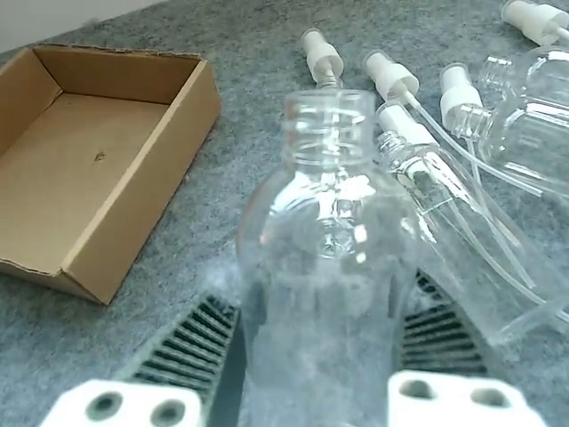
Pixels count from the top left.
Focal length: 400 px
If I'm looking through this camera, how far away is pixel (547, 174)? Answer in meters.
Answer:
0.214 m.
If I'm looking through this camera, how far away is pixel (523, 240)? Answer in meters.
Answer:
0.198 m.
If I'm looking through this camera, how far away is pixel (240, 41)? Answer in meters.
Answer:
0.333 m.
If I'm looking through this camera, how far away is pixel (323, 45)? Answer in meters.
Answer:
0.279 m.
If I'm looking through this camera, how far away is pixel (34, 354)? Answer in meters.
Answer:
0.199 m.
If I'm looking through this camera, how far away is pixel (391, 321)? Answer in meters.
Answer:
0.100 m.
